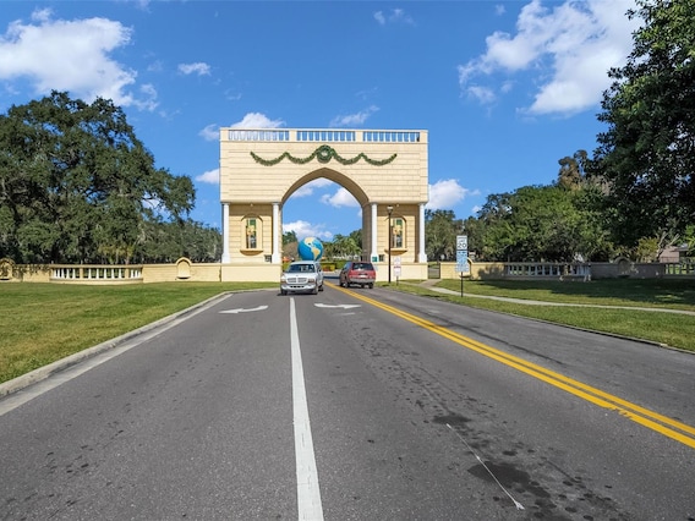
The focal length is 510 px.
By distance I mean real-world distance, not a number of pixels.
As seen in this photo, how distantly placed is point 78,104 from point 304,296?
32433 mm

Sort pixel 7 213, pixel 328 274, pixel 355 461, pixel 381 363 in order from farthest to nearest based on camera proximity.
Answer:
pixel 328 274 → pixel 7 213 → pixel 381 363 → pixel 355 461

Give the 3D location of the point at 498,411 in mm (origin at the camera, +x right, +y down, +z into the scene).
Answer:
(1631, 1633, 5547)

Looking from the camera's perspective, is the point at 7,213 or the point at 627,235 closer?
the point at 627,235

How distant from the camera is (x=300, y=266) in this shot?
28352 millimetres

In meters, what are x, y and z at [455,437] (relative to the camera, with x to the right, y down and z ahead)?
(1.00, 1.63, 4.71)

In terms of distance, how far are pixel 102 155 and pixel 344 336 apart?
38.0 m

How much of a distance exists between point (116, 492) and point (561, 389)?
5310 millimetres

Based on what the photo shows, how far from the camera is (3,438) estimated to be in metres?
4.74

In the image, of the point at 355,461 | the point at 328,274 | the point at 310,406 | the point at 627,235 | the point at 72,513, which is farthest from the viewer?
the point at 328,274

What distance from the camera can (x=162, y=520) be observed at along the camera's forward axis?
3.19 meters

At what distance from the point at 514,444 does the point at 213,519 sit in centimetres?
267

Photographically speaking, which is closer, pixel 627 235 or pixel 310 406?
pixel 310 406

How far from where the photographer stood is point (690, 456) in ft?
14.1

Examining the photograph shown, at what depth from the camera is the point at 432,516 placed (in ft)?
10.7

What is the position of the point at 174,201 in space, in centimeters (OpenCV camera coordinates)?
(-1582, -542, 4593)

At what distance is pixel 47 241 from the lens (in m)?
38.8

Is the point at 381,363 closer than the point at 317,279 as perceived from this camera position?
Yes

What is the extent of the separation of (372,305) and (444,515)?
16.7 meters

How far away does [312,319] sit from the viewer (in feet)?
48.1

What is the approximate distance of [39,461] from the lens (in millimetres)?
4152

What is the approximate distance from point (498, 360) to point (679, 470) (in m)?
4.54

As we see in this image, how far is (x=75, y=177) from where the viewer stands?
40.6 m
